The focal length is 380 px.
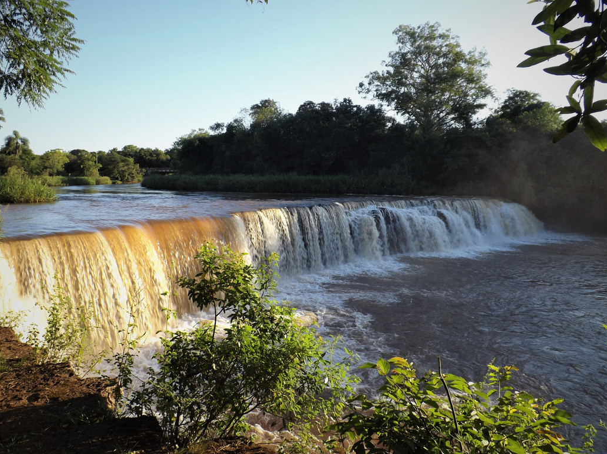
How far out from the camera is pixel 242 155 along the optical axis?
115ft

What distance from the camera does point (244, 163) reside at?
1351 inches

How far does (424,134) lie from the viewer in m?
26.9

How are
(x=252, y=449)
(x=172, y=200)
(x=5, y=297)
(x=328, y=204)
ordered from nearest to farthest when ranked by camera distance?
(x=252, y=449)
(x=5, y=297)
(x=328, y=204)
(x=172, y=200)

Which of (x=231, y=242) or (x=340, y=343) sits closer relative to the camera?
(x=340, y=343)

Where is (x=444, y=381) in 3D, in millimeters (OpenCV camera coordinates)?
(513, 564, 1390)

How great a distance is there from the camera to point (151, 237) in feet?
25.6

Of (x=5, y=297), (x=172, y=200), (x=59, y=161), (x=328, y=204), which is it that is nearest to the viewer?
(x=5, y=297)

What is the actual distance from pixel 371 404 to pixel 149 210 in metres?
11.5

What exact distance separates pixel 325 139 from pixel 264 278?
96.6 feet

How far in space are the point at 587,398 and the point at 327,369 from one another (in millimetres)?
4347

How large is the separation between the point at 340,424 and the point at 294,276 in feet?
30.0

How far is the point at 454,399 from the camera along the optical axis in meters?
4.61

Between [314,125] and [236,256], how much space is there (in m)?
30.8

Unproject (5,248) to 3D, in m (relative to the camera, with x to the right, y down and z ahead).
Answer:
(-4.51, 0.32, 5.65)

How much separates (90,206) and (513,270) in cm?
1357

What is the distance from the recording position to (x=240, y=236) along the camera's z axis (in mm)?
9733

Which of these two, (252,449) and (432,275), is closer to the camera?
(252,449)

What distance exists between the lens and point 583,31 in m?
0.99

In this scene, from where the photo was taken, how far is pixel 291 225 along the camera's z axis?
11332 mm

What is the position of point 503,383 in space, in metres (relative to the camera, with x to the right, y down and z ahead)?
(2.74, 2.15, 5.23)

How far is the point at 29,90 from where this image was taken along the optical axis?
999 centimetres

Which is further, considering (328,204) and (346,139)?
(346,139)
